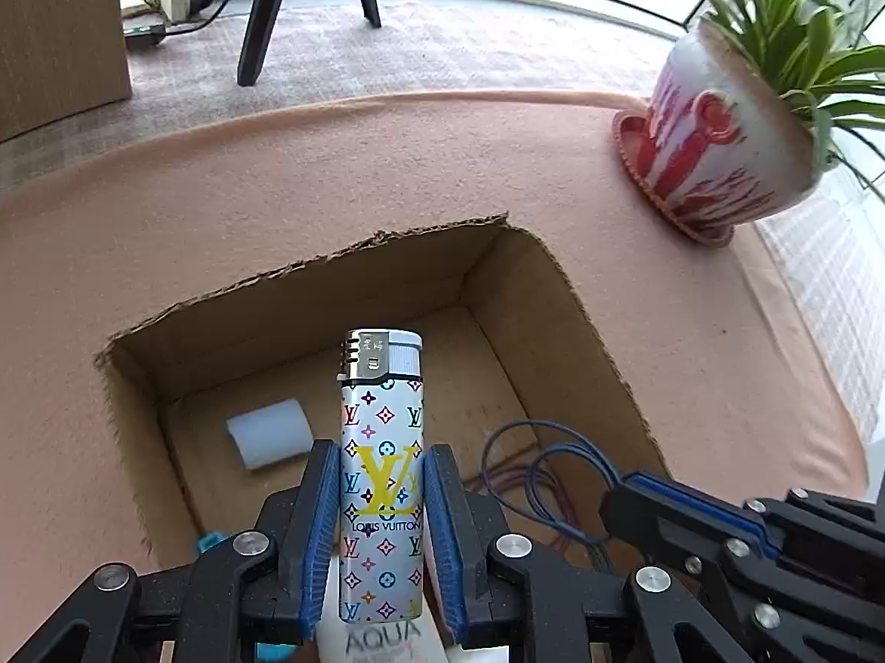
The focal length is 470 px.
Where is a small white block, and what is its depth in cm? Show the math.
Pixel: (270, 439)
Edge pixels: (234, 447), (308, 422)
Span in pixels = √((308 - 234)² + (447 - 422)²) = 78 px
Real span ≈ 3.3 cm
Distance = focal length × real span / span in pixels = 470 × 3.3 / 78 = 19.9 cm
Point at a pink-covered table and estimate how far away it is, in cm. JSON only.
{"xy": [2, 286], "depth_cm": 19.2}
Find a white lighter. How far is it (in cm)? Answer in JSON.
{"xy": [381, 483], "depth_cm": 11.3}
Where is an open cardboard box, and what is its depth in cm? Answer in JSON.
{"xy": [538, 302], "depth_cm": 20.0}
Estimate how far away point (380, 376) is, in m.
0.122
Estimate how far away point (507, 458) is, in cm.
21.7
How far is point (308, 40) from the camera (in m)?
0.329
